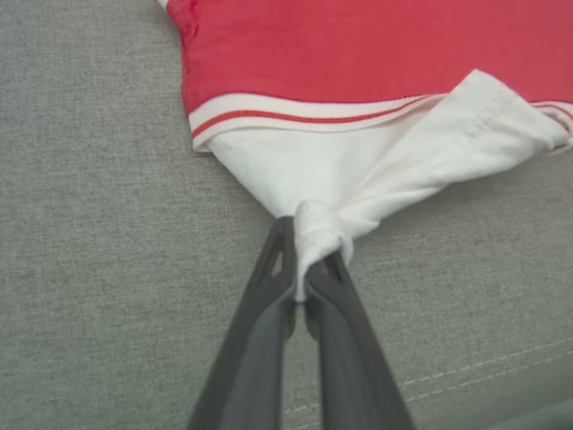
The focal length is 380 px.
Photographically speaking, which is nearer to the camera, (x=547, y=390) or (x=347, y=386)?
(x=347, y=386)

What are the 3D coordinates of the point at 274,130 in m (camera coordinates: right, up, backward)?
(-0.005, 0.036, -0.156)

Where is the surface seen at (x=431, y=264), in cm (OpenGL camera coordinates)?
(6.2, -2.1, -16.0)

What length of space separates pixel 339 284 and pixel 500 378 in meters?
0.117

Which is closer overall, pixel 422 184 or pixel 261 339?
pixel 261 339

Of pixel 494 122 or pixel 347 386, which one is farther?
pixel 494 122

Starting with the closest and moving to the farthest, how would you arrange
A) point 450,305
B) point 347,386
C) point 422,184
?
1. point 347,386
2. point 422,184
3. point 450,305

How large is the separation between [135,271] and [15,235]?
0.151ft

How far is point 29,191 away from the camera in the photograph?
0.466 feet

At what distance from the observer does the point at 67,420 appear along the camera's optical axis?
0.123 metres

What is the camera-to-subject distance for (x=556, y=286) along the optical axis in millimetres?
167

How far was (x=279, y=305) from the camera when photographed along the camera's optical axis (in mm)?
77

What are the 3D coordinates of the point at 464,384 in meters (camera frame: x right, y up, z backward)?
(0.071, -0.068, -0.151)

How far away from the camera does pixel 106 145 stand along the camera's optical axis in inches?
6.03

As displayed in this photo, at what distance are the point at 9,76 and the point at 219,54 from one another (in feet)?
0.303

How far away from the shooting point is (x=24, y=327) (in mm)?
129

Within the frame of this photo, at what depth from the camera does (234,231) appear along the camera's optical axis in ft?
0.493

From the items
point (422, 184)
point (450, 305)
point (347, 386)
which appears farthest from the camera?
point (450, 305)

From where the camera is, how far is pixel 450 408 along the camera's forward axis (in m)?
0.148

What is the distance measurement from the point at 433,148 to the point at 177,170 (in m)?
0.101

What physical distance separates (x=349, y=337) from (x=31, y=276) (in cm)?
12.1

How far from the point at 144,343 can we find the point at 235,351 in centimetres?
8.2

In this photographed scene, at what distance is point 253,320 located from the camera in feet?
0.240
